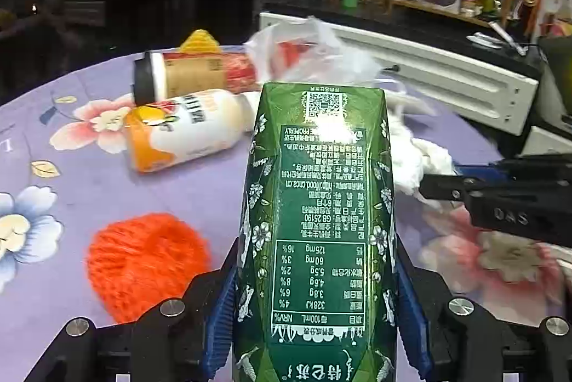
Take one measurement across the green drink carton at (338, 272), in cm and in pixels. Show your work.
True span ≈ 4.6 cm
Endpoints: (235, 269), (395, 274)
Span in pixels = sqrt((395 - 235)^2 + (274 - 269)^2) = 160 px
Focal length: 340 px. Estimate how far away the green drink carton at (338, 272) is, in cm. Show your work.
Distance = focal length * true span / span in pixels = 340 * 4.6 / 160 = 9.8 cm
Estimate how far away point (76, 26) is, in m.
1.556
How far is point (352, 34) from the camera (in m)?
0.825
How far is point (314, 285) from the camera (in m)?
0.087
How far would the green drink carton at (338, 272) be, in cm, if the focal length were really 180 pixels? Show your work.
Distance = focal length * true span / span in pixels = 180 * 4.6 / 160 = 5.2 cm
